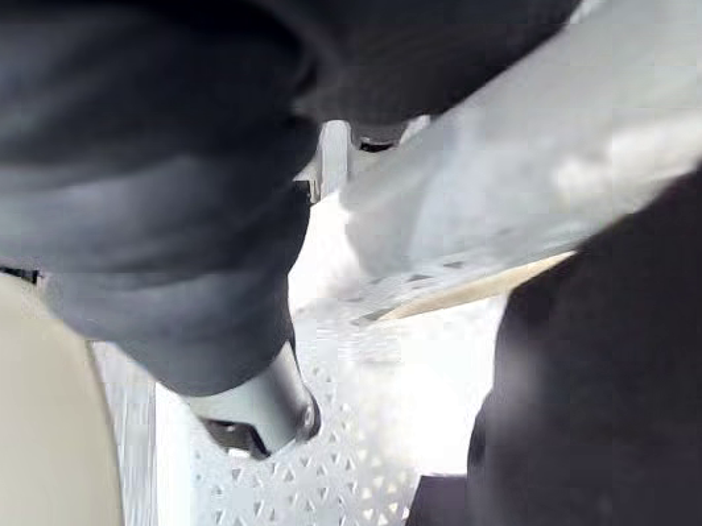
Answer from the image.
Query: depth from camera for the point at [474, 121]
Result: 3.4 inches from the camera.
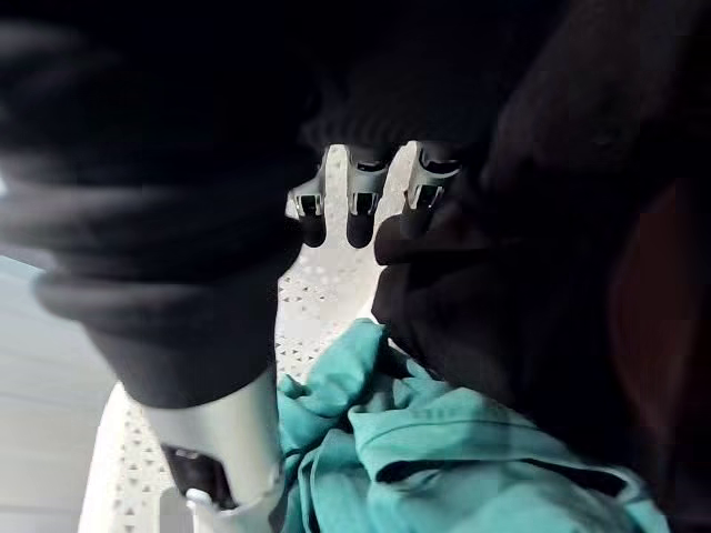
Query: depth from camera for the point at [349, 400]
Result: 7.7 inches from the camera.
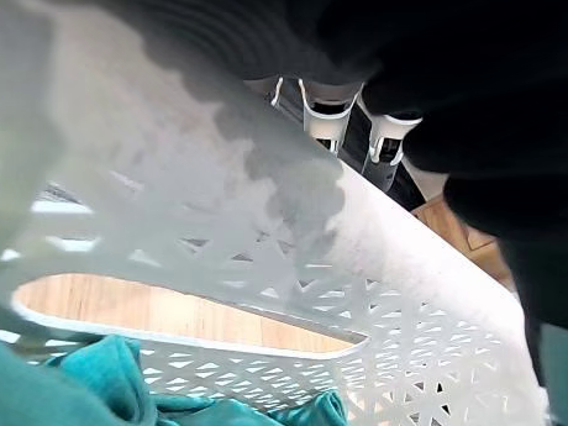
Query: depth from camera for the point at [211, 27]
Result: 2.7 inches from the camera.
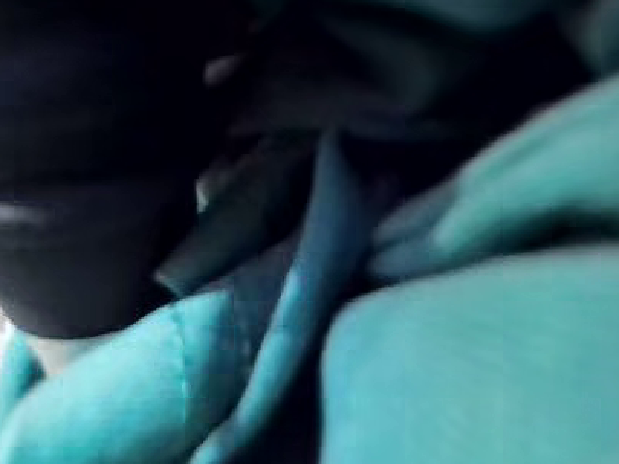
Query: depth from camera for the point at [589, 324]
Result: 1.5 inches from the camera.
